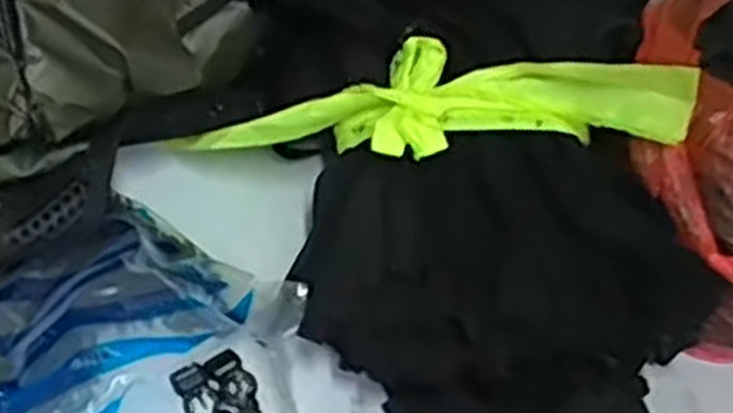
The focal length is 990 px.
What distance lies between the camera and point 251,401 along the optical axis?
585 mm

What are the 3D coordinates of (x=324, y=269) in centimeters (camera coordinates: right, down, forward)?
(-2.4, 3.6, 56.7)

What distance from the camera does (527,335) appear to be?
556mm

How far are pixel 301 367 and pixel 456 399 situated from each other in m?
0.100

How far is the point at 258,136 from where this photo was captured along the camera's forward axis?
64.4cm

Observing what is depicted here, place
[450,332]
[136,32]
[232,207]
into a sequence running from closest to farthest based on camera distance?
1. [450,332]
2. [136,32]
3. [232,207]

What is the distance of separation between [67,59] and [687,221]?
1.240ft

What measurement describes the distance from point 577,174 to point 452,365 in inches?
5.70

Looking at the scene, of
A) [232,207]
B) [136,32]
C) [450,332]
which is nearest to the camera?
[450,332]

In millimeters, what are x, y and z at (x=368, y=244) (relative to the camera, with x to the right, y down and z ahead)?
(1, 22, 556)

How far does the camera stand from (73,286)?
1.851ft

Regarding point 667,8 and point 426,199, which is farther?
point 667,8

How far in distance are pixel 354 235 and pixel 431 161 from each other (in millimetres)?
62

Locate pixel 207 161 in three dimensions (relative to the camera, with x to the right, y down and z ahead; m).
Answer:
(-0.112, -0.032, 0.697)

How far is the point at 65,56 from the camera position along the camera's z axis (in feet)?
1.953

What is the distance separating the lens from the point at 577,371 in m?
0.567

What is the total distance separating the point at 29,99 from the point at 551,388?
1.145ft

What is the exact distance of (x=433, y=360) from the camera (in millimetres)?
543

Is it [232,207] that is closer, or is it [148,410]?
[148,410]

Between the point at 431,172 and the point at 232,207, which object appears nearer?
the point at 431,172

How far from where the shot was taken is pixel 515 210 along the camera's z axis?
1.916 ft

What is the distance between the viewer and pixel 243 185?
0.694 m

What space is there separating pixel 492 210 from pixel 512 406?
113mm
